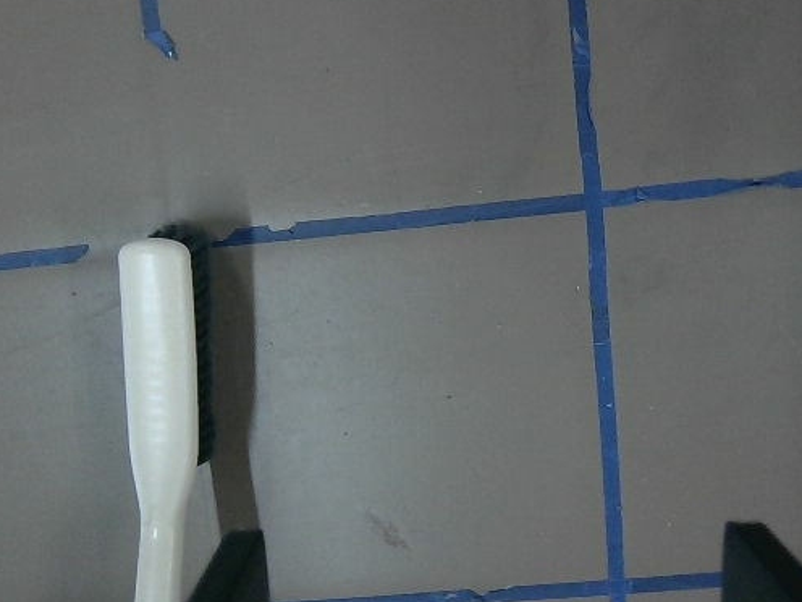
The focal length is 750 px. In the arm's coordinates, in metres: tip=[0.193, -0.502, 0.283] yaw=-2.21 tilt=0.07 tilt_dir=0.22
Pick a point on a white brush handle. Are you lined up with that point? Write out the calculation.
White brush handle: pixel (159, 330)
Going straight down, the gripper lands at: (481, 338)
Gap right in the picture ≈ -0.171 m
Gap up in the picture ≈ 0.015 m
Picture right, in the arm's axes = (cos(yaw), sin(yaw)) = (cos(-2.21), sin(-2.21)) = (-0.597, -0.803)
Picture up, in the arm's axes = (-sin(yaw), cos(yaw)) = (0.803, -0.597)
Move = gap right * picture right + gap up * picture up = -0.171 * (-0.597, -0.803) + 0.015 * (0.803, -0.597) = (0.114, 0.128) m
Goal = tip + move = (0.193, -0.502) + (0.114, 0.128) = (0.307, -0.374) m
Distance to move = sqrt(0.114^2 + 0.128^2) = 0.171 m
Lined up (within 0.02 m)? 0.171 >= 0.02, so no
